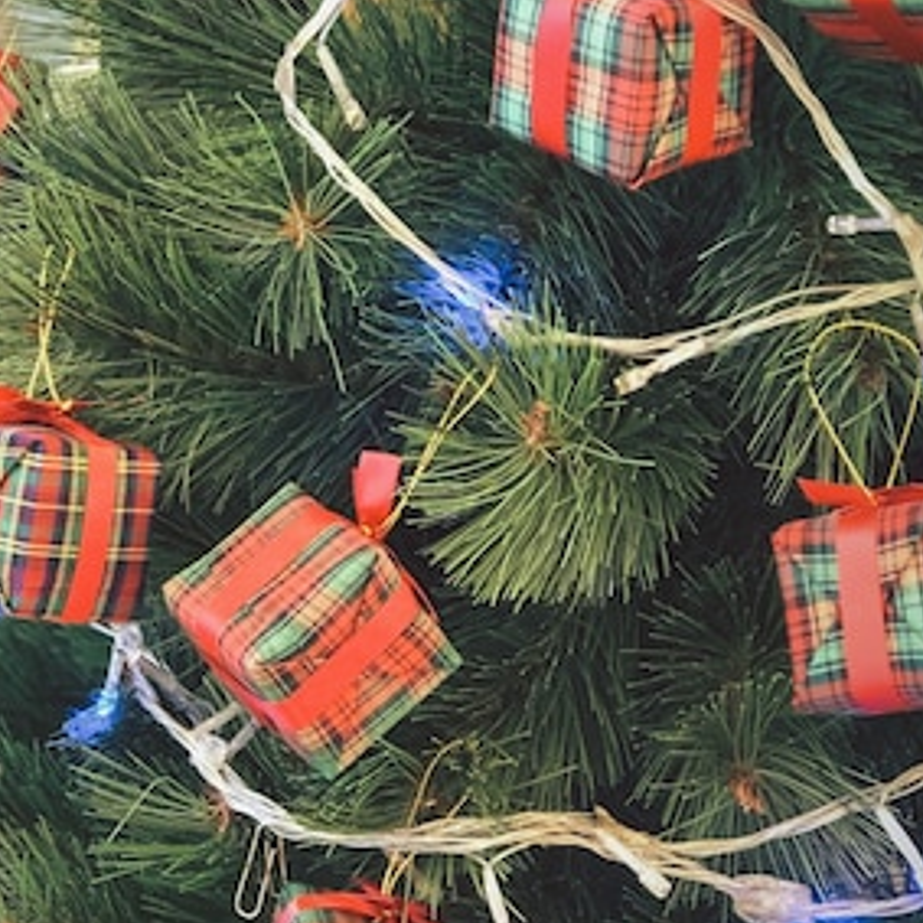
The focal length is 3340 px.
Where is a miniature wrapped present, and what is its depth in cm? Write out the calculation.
Pixel: (314, 621)
Endpoints: (262, 507), (373, 741)
Span in the image = sqrt((373 - 262)^2 + (741 - 507)^2) = 259 px
True span ≈ 5.5 cm
Distance = focal length * true span / span in the image = 3340 * 5.5 / 259 = 70.9 cm
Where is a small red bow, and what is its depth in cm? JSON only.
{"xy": [383, 911], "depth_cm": 73.4}
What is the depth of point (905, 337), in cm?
71.7
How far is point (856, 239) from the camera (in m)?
0.726
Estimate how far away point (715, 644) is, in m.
0.758
